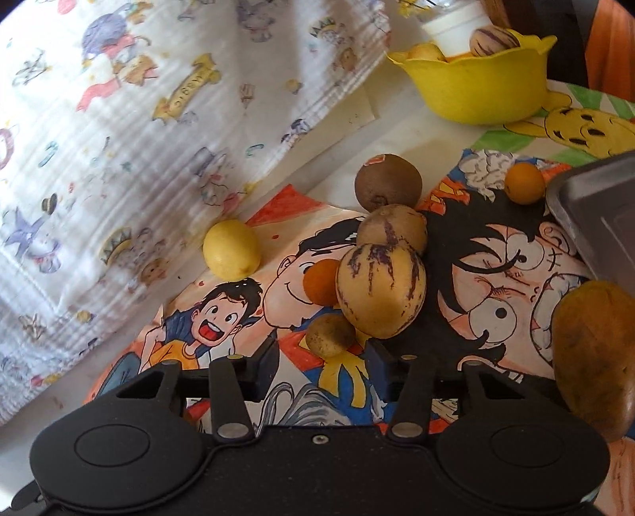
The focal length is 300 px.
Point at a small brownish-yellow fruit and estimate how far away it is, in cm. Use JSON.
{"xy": [330, 335], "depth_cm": 16.9}
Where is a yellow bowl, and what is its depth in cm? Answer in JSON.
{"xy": [476, 95], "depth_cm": 23.5}
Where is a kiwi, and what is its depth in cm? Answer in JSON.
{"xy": [387, 182], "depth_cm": 21.8}
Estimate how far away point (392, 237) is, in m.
0.187
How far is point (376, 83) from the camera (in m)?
0.340
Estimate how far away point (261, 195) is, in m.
0.307
